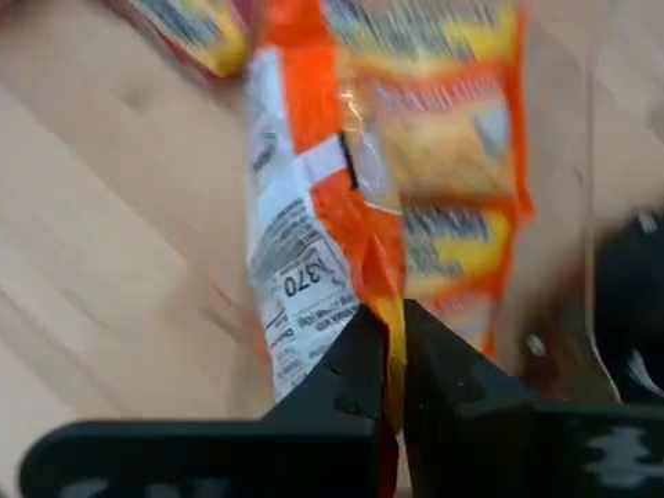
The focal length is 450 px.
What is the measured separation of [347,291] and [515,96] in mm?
176

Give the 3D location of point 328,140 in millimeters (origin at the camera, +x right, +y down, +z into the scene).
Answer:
(-1, -27, 112)

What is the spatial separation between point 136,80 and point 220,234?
0.113 m

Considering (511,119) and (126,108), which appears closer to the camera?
(511,119)

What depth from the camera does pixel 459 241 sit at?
232mm

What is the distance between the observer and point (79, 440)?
3.5 centimetres

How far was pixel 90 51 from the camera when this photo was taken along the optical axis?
0.955 feet

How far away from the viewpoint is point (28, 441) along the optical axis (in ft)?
0.935

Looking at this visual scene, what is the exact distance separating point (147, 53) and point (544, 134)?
0.877 ft

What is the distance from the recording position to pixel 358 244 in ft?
0.325

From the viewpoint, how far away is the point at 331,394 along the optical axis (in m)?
0.063

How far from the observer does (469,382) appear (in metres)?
0.067

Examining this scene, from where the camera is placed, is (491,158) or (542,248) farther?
(542,248)

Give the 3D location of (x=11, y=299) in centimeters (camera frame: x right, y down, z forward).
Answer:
(-20.3, 3.2, 28.7)

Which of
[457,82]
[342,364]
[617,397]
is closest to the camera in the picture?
[342,364]

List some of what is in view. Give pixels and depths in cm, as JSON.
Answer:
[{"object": "held orange packet", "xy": [313, 263], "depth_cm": 10.8}]

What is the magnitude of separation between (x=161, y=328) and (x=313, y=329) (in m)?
0.210

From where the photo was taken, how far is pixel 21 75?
290 millimetres
